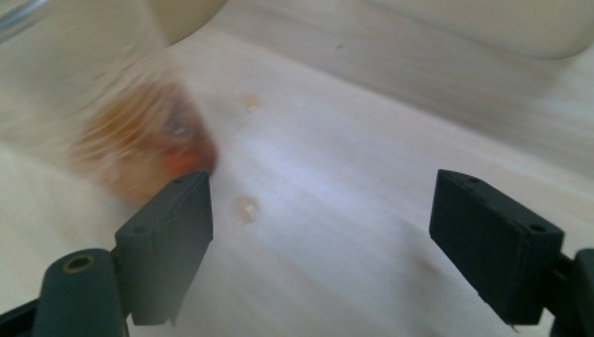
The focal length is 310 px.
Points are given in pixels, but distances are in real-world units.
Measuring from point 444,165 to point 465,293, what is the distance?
5.1cm

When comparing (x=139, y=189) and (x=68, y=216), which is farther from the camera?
(x=68, y=216)

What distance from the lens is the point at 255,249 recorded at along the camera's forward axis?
0.125 meters

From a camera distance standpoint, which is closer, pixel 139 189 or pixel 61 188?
pixel 139 189

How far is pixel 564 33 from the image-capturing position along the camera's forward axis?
0.142 meters

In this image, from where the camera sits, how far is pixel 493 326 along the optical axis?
0.104 metres

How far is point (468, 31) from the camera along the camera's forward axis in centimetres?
16.0

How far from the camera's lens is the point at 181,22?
0.186 meters

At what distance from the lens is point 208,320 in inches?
4.54

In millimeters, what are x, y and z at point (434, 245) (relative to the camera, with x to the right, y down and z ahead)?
(53, 29, 118)

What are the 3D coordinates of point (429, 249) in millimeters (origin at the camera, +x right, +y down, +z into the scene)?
(51, 31, 118)

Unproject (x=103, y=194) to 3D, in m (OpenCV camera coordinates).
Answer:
(-0.091, 0.012, 0.143)

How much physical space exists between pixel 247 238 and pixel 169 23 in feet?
0.457

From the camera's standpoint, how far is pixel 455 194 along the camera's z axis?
8.5 centimetres

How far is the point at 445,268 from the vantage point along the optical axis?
114 mm

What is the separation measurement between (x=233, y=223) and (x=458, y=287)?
8.9 cm

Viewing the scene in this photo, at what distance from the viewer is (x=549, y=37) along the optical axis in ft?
0.475

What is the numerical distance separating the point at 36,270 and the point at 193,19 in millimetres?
157

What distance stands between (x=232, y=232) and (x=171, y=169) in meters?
0.036

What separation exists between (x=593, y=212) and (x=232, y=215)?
0.458 feet
